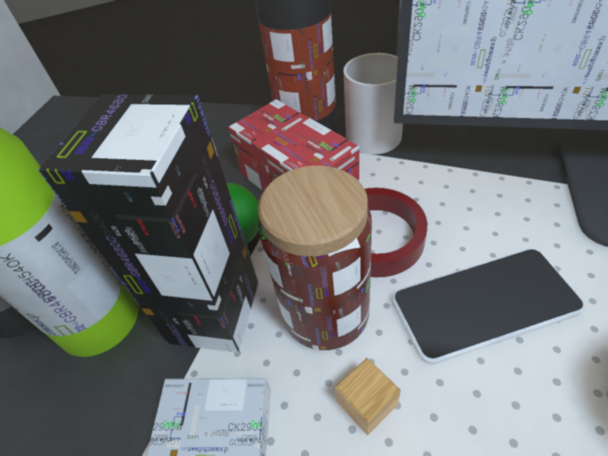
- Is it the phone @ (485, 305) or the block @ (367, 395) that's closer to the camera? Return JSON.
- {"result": "block"}
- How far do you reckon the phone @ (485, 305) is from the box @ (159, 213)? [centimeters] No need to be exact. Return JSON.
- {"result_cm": 28}
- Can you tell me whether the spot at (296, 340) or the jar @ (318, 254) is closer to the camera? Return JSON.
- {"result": "jar @ (318, 254)"}
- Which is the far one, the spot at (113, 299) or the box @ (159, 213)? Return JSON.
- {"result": "spot at (113, 299)"}
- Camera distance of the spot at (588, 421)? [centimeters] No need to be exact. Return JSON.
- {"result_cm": 31}
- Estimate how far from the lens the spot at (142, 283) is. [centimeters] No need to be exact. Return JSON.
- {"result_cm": 30}
